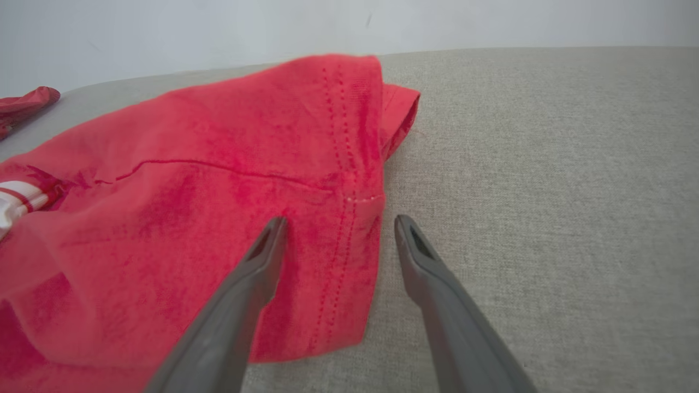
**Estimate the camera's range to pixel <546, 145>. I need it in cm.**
16.2 cm

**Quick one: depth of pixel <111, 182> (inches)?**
5.9 in

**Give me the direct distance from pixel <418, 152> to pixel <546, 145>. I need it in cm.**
7.9 cm

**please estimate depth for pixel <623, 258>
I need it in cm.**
11.6 cm

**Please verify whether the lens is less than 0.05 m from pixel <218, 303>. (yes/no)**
no

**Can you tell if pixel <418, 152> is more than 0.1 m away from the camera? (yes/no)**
yes

